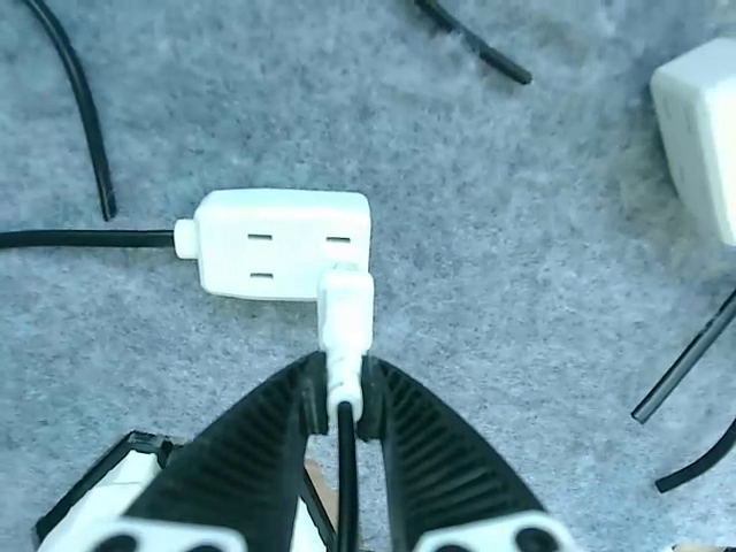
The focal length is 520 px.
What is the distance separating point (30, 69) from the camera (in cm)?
14.0

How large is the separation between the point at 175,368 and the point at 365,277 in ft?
0.313

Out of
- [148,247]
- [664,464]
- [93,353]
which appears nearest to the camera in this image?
[148,247]

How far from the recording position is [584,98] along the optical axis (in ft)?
0.482

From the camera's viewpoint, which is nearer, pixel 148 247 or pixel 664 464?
pixel 148 247

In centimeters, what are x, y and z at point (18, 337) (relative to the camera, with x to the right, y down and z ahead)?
(-12.6, 2.1, 18.0)

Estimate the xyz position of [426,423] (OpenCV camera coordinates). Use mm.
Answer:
(9, 30, 104)

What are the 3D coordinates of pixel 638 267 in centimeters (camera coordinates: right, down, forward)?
(8.5, -0.3, 17.2)

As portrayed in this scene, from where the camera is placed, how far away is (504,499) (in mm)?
84

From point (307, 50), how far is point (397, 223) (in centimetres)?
5.6

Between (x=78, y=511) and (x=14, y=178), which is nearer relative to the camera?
(x=14, y=178)

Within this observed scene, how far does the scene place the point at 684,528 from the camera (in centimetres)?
23.5

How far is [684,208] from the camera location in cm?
16.4

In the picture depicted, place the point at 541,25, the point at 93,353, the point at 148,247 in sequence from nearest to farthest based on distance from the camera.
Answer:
the point at 541,25, the point at 148,247, the point at 93,353

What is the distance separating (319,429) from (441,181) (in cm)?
8.1

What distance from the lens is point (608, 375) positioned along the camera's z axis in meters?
0.193

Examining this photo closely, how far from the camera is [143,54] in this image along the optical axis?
13.9cm

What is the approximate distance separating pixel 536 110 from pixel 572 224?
0.126ft

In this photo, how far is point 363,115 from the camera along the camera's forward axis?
0.483 ft

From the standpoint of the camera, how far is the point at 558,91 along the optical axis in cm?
14.6

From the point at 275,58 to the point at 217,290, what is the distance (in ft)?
0.220

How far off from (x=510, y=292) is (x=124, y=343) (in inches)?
5.33

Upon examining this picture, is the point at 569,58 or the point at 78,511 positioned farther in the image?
the point at 78,511
